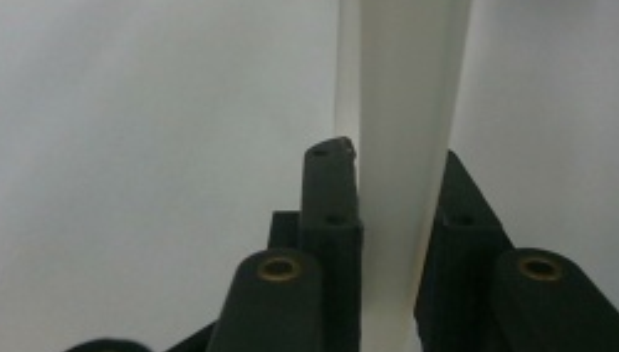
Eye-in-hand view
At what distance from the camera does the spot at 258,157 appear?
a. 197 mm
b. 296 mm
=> a
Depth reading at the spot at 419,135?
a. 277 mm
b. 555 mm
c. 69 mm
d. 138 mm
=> c
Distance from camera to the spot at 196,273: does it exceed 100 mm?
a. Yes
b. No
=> a
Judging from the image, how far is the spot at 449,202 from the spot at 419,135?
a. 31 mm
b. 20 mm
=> b
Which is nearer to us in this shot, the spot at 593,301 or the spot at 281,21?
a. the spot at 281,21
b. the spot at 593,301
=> b
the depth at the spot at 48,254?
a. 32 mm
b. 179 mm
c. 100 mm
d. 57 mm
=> b
